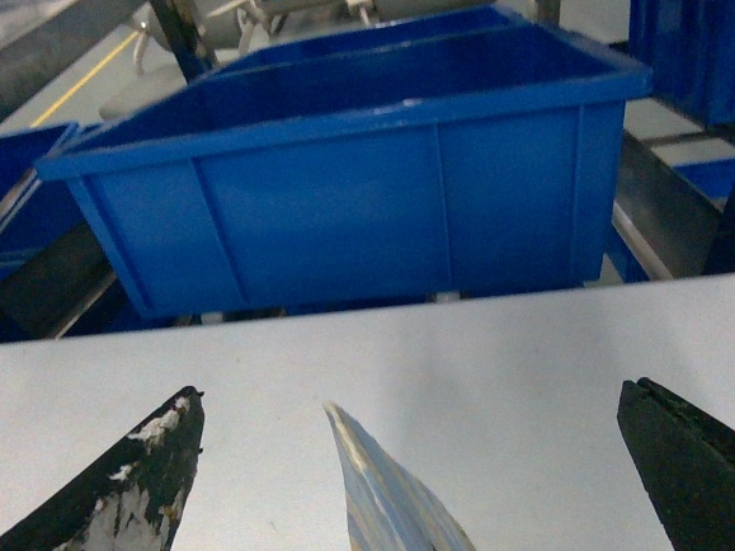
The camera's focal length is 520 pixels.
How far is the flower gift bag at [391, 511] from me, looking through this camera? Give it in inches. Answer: ~4.9 in.
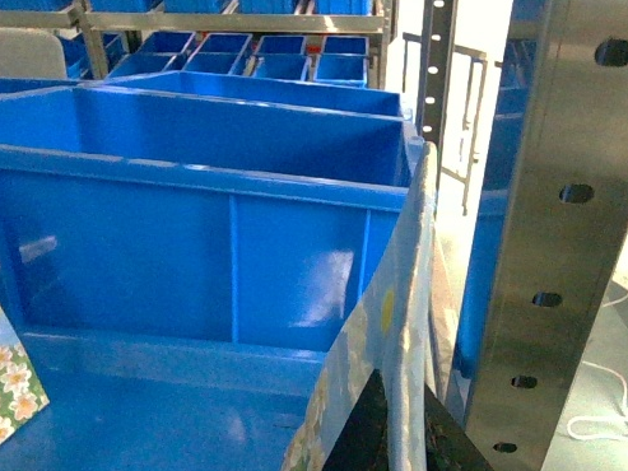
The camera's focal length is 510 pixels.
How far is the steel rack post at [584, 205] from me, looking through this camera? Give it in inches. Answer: ~7.3 in.
